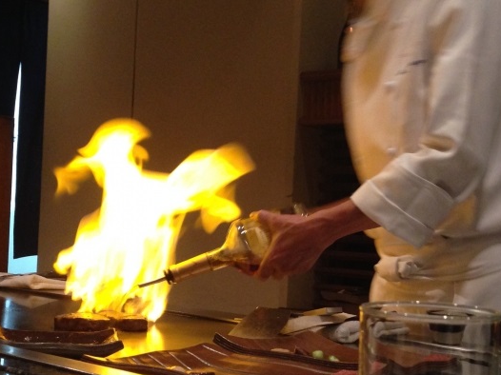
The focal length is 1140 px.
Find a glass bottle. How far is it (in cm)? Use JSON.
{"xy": [231, 251], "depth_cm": 188.5}
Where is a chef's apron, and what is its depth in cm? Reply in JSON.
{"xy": [478, 282], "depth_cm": 183.9}
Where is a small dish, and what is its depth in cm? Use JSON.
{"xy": [60, 341], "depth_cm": 172.1}
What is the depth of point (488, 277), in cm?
183.7
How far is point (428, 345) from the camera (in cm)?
124.7
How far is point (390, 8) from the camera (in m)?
1.939
